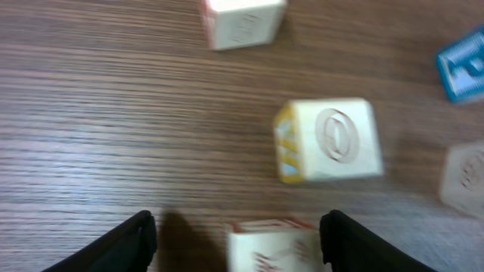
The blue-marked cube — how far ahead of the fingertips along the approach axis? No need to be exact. 2 in
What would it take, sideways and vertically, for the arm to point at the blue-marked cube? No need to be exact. right by 4 in; up by 2 in
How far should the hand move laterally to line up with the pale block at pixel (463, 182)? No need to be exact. right by 5 in
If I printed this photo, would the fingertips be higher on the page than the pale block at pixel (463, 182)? no
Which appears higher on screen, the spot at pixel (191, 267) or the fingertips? the fingertips
